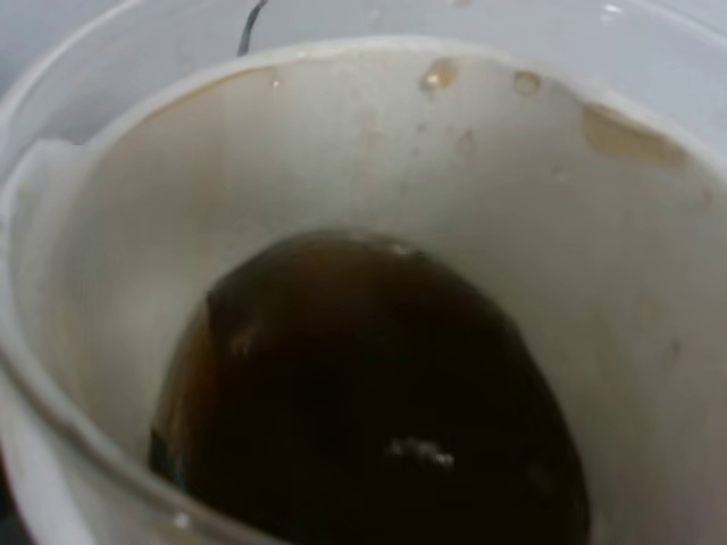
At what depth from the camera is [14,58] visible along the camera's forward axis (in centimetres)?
32.3
